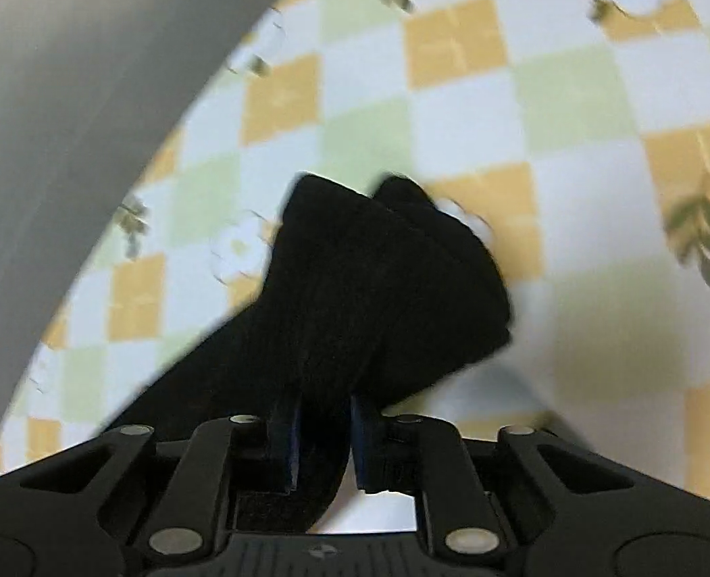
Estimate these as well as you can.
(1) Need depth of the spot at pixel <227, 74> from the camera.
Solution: 30.7 cm.
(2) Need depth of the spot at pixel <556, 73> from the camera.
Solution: 20.8 cm.
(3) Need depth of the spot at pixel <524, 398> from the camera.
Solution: 18.8 cm.
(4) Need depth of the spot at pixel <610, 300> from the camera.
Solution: 18.1 cm.
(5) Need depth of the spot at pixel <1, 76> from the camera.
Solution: 33.1 cm.
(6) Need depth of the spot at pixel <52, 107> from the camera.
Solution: 38.7 cm.
